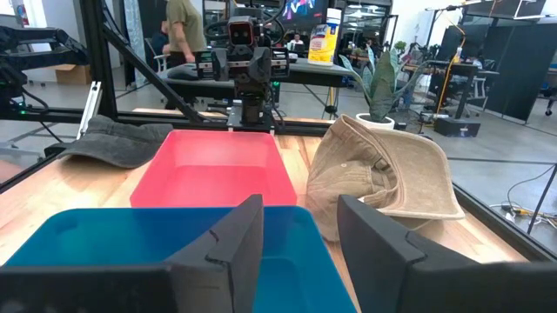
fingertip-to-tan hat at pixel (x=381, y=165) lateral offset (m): 0.153 right
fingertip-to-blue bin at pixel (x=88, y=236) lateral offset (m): 0.206 left
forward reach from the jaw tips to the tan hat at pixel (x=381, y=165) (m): 0.312
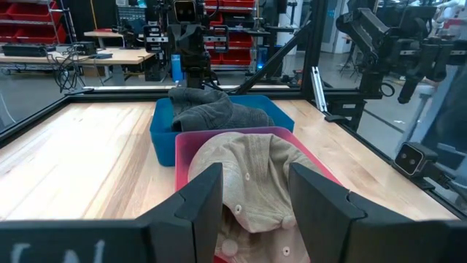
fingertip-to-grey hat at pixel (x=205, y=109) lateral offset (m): 0.064 left
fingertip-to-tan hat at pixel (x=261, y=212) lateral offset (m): 0.015 right
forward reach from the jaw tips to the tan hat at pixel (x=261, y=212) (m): 0.090
